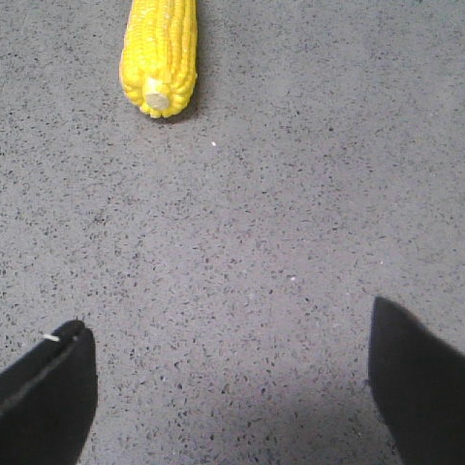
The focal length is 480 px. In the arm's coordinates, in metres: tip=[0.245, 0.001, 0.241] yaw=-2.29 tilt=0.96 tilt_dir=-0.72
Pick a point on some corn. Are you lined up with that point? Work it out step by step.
Corn: at (159, 56)
Going straight down, the gripper lands at: (242, 449)
Gap right in the image ≈ -0.047 m
Gap up in the image ≈ 0.222 m
Image right, in the arm's axes = (cos(yaw), sin(yaw)) = (cos(-2.29), sin(-2.29)) = (-0.659, -0.752)
Image up, in the arm's axes = (-sin(yaw), cos(yaw)) = (0.752, -0.659)
Move = gap right × image right + gap up × image up = -0.047 × (-0.659, -0.752) + 0.222 × (0.752, -0.659) = (0.198, -0.111) m
Goal = tip + move = (0.245, 0.001) + (0.198, -0.111) = (0.443, -0.110) m
Length of the move = √(0.198² + (-0.111)²) = 0.227 m
Lined up (within 0.02 m)? 0.227 ≥ 0.02, so no
